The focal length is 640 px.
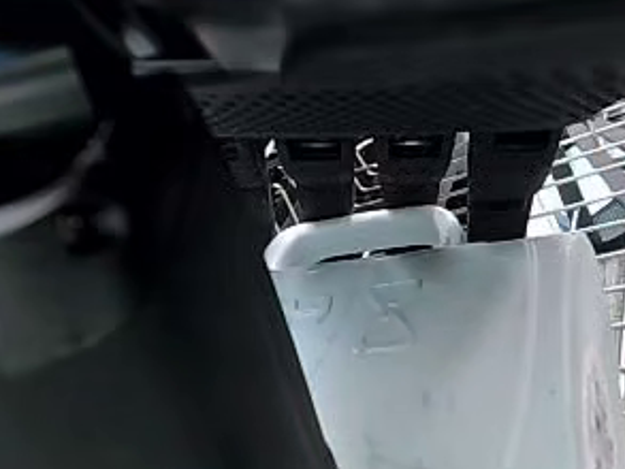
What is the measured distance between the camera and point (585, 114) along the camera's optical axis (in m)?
0.079

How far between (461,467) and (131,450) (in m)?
0.060

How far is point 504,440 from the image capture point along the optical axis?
97 mm

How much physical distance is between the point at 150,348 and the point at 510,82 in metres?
0.047

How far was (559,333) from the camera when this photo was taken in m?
0.104

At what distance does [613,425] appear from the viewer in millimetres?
111

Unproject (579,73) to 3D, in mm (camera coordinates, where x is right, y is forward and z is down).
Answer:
(27, 67, -17)

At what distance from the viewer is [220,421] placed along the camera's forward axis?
0.059m

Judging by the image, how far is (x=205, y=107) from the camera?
75 mm

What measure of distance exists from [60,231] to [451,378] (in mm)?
73

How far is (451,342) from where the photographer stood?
0.108 metres

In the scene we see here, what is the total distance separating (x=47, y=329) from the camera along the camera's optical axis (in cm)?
5.0

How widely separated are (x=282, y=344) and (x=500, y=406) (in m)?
0.048

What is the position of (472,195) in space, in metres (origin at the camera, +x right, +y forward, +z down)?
(0.032, 0.131, -0.008)

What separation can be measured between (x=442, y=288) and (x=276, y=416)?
0.058 m

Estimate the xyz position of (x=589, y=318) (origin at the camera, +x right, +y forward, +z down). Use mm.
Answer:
(48, 109, 15)

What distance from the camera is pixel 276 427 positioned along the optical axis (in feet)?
0.211

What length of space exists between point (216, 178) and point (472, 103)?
0.110 feet
